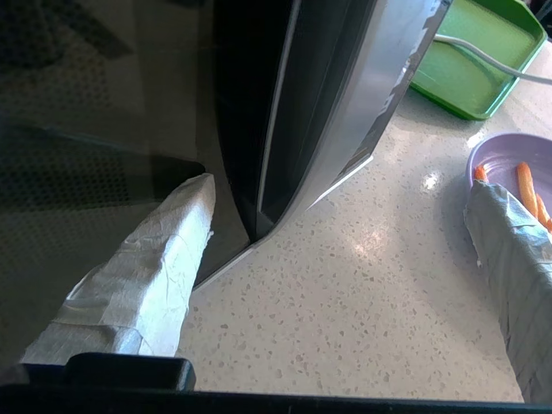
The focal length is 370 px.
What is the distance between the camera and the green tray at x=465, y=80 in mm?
451
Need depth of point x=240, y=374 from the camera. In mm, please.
202
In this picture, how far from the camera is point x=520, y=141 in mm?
345
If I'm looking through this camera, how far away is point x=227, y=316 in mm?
219
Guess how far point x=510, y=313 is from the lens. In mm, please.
92
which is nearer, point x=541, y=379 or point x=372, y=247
point x=541, y=379
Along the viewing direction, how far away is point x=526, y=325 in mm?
85
